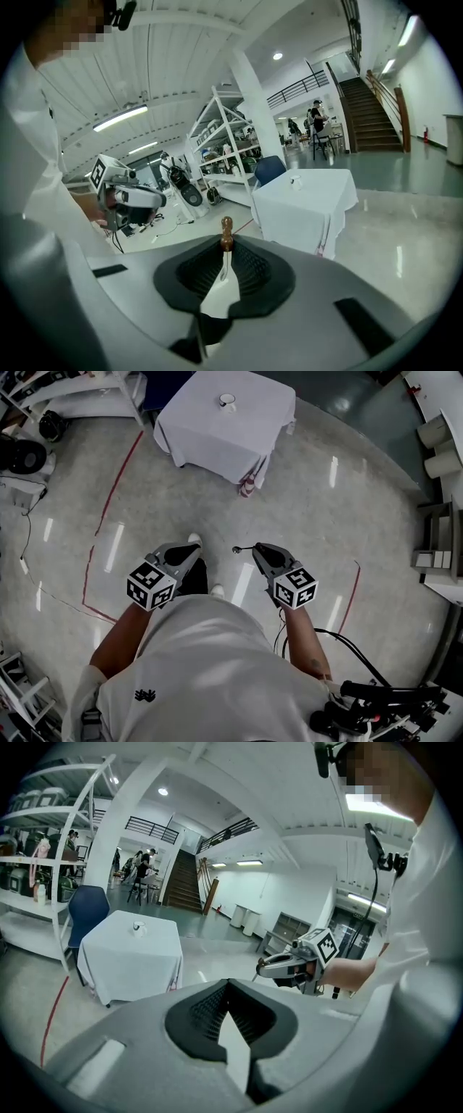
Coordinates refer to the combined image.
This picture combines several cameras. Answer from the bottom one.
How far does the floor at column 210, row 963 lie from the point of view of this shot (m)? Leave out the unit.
1.806
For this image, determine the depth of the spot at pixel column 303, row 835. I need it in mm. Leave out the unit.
1444
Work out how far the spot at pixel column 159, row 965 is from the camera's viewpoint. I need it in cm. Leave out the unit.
60.3
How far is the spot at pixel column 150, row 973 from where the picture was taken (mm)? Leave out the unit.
583
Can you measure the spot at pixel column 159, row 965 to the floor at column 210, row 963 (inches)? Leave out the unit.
50.0
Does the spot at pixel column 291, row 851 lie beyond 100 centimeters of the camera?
Yep.
